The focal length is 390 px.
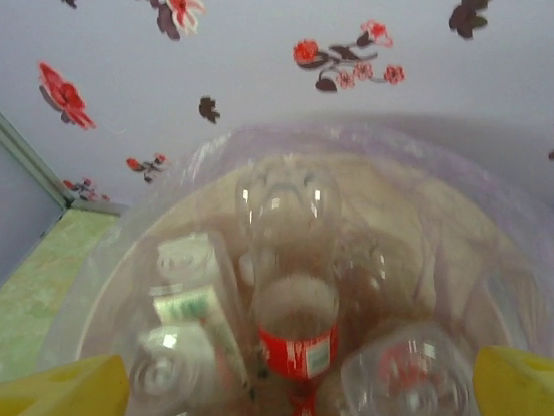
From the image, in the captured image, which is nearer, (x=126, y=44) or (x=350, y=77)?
(x=350, y=77)

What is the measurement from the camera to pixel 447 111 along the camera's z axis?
16.30 inches

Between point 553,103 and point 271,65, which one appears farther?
point 271,65

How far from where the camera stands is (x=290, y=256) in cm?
34.7

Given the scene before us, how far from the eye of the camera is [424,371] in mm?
182

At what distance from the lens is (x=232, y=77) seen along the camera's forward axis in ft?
1.60

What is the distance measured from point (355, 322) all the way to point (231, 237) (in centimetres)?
13.0

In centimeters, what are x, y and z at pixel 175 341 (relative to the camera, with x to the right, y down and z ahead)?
(-5.8, 7.7, 22.4)

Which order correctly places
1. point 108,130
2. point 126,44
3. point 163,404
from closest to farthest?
point 163,404 < point 126,44 < point 108,130

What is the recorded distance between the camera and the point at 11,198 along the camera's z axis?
788mm

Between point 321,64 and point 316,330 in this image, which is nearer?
point 316,330

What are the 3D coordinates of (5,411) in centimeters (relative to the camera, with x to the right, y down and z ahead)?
(-5.0, 3.8, 7.3)

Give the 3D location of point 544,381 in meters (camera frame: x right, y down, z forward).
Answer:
(0.049, 0.032, 0.068)

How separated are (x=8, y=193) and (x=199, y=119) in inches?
19.07

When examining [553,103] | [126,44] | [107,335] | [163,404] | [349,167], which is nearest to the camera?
[163,404]

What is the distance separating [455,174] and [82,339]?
0.26 m

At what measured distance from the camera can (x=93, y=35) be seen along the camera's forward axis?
517mm

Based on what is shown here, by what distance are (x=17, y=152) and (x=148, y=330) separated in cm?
70.8

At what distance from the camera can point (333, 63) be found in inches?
16.69

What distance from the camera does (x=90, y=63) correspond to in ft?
1.83

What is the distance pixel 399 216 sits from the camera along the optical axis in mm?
319

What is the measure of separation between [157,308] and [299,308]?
105mm

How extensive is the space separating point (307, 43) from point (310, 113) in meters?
0.09
